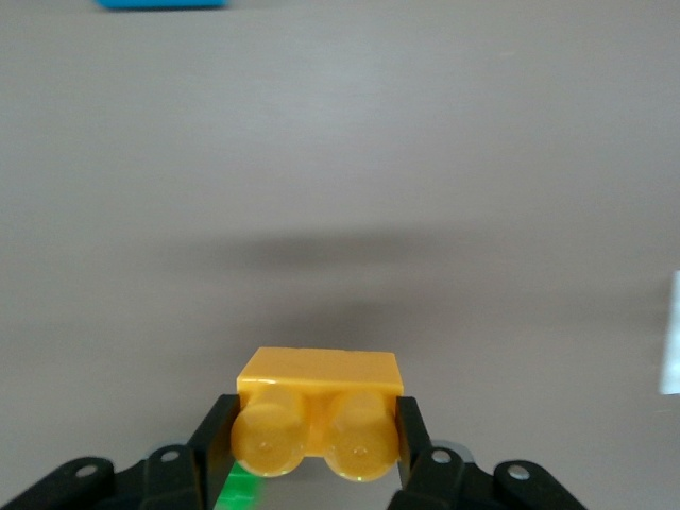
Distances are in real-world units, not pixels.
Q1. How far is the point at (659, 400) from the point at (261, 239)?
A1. 421 millimeters

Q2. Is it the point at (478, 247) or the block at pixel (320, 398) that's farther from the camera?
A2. the point at (478, 247)

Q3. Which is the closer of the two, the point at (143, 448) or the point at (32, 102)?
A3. the point at (32, 102)

